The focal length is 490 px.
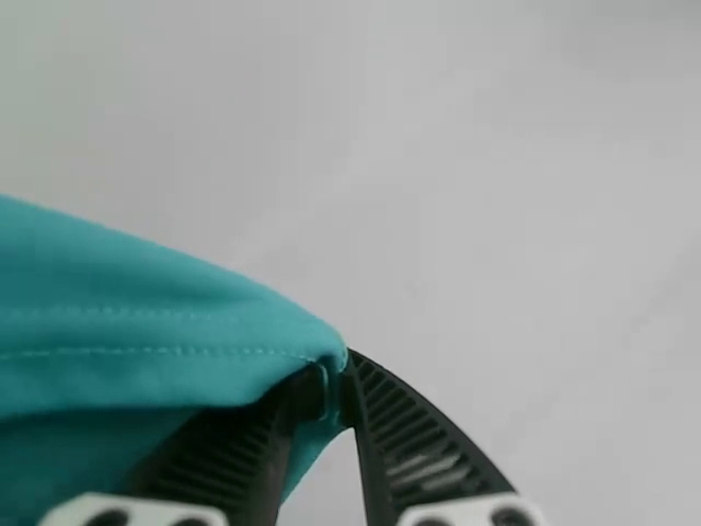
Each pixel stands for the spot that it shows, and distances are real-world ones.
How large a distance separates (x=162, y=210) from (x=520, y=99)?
1.554 feet

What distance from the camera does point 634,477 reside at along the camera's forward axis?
0.66 m

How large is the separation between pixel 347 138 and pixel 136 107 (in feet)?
0.79

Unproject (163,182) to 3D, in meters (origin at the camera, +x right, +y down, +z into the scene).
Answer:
(-0.237, -0.097, 0.595)

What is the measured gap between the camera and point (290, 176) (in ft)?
1.99

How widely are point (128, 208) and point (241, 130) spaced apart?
16.7 centimetres

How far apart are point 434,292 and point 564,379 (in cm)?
20.9

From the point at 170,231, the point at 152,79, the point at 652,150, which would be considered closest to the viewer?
the point at 152,79

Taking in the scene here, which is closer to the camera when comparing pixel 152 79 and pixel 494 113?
pixel 152 79

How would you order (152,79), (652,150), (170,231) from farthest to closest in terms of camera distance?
1. (652,150)
2. (170,231)
3. (152,79)

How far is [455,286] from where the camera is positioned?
2.086 feet

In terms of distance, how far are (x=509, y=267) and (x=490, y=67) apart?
25.6cm

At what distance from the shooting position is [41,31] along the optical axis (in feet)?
1.55

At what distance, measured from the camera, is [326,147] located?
611 millimetres

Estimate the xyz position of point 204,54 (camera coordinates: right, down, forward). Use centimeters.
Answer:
(-17.2, -23.0, 54.4)

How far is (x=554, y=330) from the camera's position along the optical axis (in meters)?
0.65

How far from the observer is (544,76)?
2.110 ft

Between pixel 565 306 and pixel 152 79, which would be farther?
pixel 565 306

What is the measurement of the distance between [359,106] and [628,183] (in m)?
0.38

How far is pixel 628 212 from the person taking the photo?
668 millimetres

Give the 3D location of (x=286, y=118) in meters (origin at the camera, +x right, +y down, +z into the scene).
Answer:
(-0.090, -0.174, 0.594)

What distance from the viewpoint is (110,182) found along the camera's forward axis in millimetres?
567

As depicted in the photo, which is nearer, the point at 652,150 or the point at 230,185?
the point at 230,185
